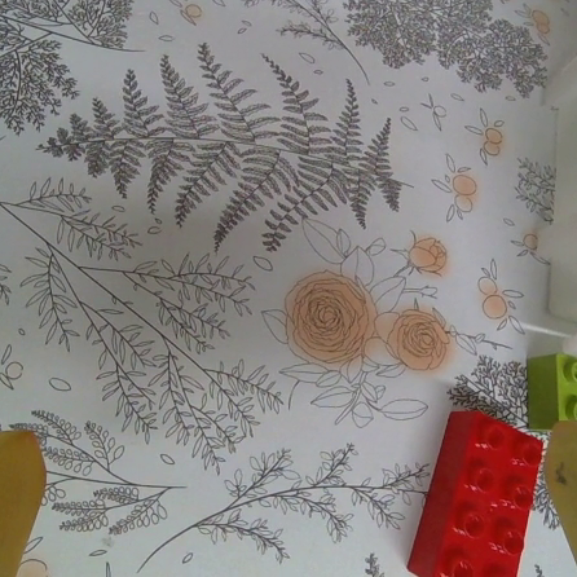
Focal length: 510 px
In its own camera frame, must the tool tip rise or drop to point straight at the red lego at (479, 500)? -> down
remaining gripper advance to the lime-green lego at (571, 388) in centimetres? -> 9.6 cm
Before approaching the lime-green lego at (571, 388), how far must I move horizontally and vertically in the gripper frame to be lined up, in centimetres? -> right: 11.7 cm, down: 6.4 cm
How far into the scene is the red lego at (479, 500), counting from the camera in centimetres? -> 18.5 cm
